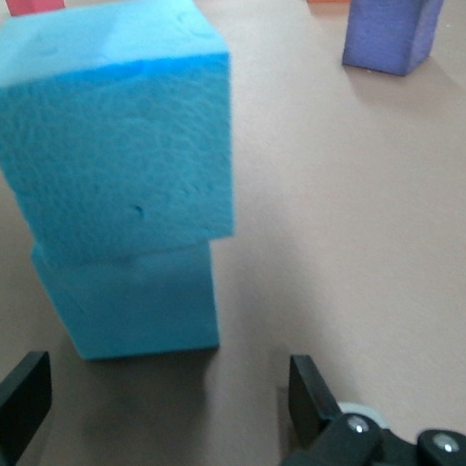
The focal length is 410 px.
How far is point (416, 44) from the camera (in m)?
0.34
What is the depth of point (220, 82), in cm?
9.8
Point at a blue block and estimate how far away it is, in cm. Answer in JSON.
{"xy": [394, 13], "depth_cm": 32.9}
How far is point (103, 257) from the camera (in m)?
0.13
